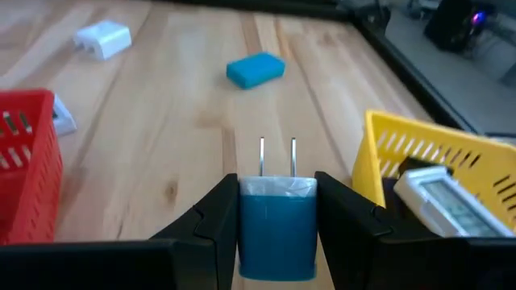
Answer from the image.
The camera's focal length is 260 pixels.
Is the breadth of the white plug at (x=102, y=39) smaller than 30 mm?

No

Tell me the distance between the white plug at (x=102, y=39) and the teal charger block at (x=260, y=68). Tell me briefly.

About 172 mm.

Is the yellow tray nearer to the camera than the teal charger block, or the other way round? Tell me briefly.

Should be the yellow tray.

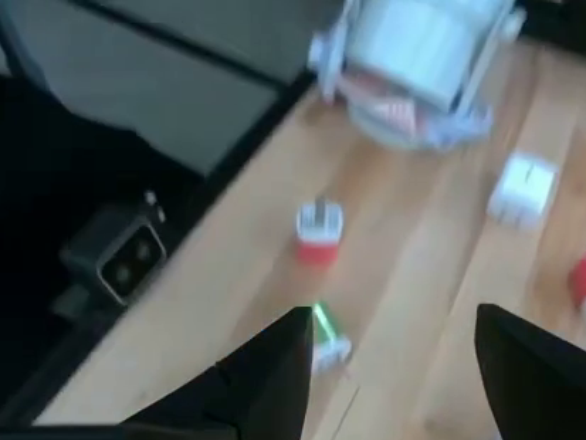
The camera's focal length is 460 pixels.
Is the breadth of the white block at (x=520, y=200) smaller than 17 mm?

No

